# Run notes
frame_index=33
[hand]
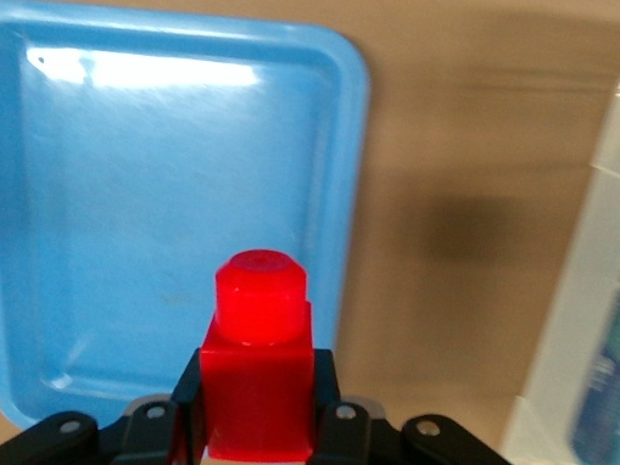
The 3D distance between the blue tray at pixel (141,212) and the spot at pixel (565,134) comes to 30.3 centimetres.
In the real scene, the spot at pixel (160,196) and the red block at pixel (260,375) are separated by 23.9 centimetres, point to point.
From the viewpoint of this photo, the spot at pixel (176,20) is 27.9 centimetres away.
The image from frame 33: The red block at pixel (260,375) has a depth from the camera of 13.2 centimetres.
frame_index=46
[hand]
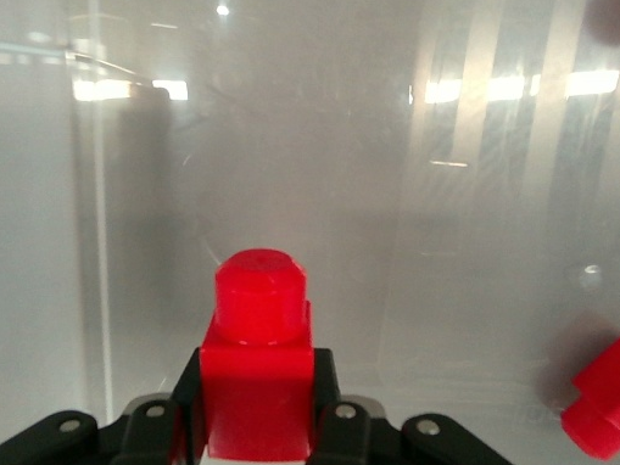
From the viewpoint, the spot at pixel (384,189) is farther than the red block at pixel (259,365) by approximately 9.7 centimetres.
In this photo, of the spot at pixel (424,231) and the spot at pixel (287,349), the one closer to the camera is the spot at pixel (287,349).
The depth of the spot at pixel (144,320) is 25.0 centimetres.
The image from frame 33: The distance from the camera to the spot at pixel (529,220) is 34.3 centimetres.
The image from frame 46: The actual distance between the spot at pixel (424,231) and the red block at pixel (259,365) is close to 13.1 centimetres.
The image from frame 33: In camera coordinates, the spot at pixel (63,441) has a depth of 10.5 centimetres.
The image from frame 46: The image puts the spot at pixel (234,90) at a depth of 21.9 centimetres.
